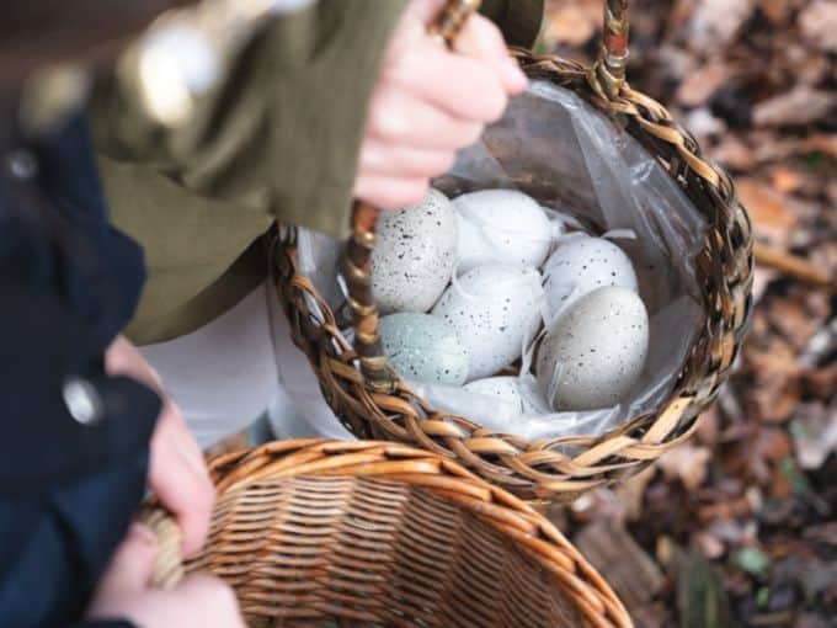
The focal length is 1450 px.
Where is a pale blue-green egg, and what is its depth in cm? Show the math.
Position in the image: (425, 349)
Edges: (380, 322), (467, 374)
Apparent span = sqrt((467 - 380)^2 + (374 - 322)^2) = 101 px
Actual span ≈ 4.6 cm
Depth = focal length * actual span / apparent span = 1450 * 4.6 / 101 = 66.0 cm
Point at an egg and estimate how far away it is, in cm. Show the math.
Position in the image: (595, 350)
Edges: (554, 408), (634, 292)
Apparent span = sqrt((634 - 554)^2 + (408 - 292)^2) = 141 px
Actual span ≈ 6.4 cm
Depth = focal length * actual span / apparent span = 1450 * 6.4 / 141 = 65.8 cm
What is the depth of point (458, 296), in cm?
69.1
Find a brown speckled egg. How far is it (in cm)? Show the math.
Position in the image: (414, 255)
Edges: (388, 313), (438, 191)
Apparent span = sqrt((438 - 388)^2 + (313 - 191)^2) = 132 px
Actual span ≈ 6.2 cm
Depth = focal length * actual span / apparent span = 1450 * 6.2 / 132 = 68.1 cm
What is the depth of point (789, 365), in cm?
89.0
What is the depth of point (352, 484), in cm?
58.3
